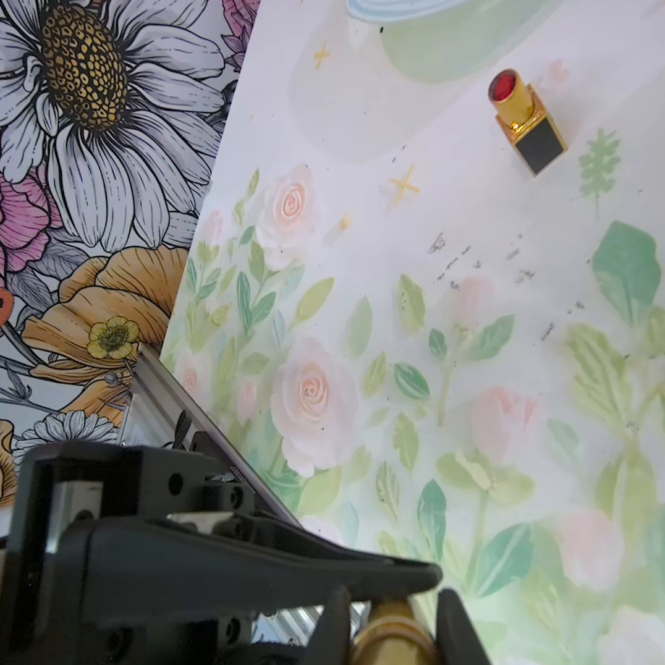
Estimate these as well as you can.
<question>How long is the gold lipstick located at (528, 125) from one end to the other? Answer in mm.</question>
<answer>~59 mm.</answer>
